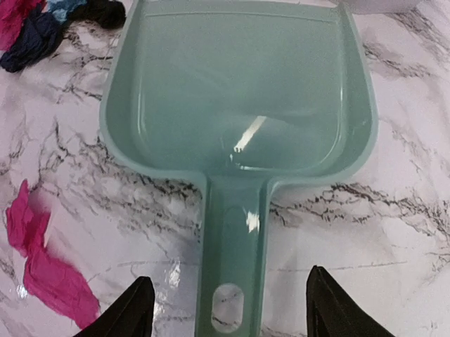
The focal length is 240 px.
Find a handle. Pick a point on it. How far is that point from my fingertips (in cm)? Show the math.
Where the fingertips would meet: at (222, 289), depth ≈ 9.4 cm
Handle: at (233, 258), depth ≈ 12.4 cm
Ahead = object depth - fingertip depth = 12.4 - 9.4 = 3.0 cm
Right of the fingertips ≈ 0.7 cm
Down from the fingertips ≈ -0.3 cm
Total distance = √(ahead² + right² + down²) = √(3.0² + 0.7² + (-0.3)²) = 3.1 cm
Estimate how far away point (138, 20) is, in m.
0.142
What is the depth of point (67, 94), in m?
0.142
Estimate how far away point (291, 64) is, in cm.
13.3
